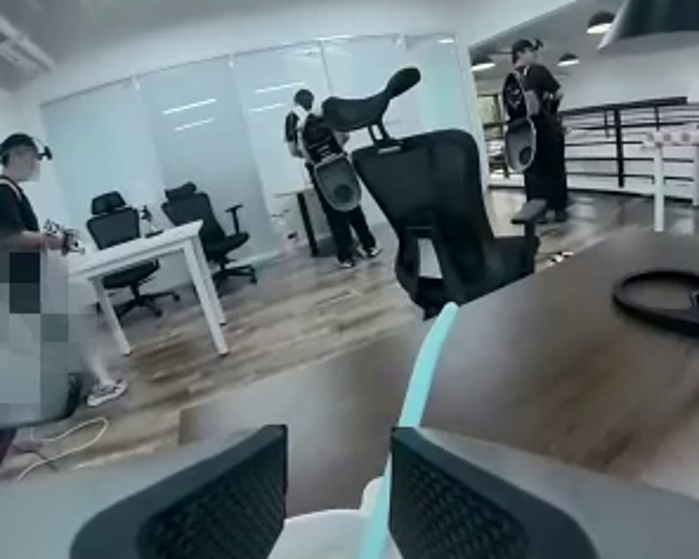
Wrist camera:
Q1. Tell me: the spot at (308, 201) or the spot at (508, 439), which is nearer the camera? Format: JSON
A1. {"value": "spot at (508, 439)"}

Q2. Can you tell me which is farther away, the spot at (381, 298) or the straw located at (371, 534)? Format: JSON
A2. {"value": "spot at (381, 298)"}

Q3. Work out how far the spot at (492, 27) is from the spot at (308, 201). In feet, please. Format: JSON
A3. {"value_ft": 10.2}

Q4. Let me know the depth of the spot at (492, 27). In feet, please. Format: JSON
A4. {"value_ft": 11.8}

Q5. The spot at (482, 293) — depth (feet)? Format: JSON
A5. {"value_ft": 4.0}

Q6. What's the additional depth of the spot at (558, 227) compared with the spot at (142, 343) (feet)? Format: JSON
A6. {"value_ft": 1.2}

Q7. Distance, the straw located at (371, 534) to the spot at (558, 227) (feet)? Format: JSON
A7. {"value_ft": 10.8}

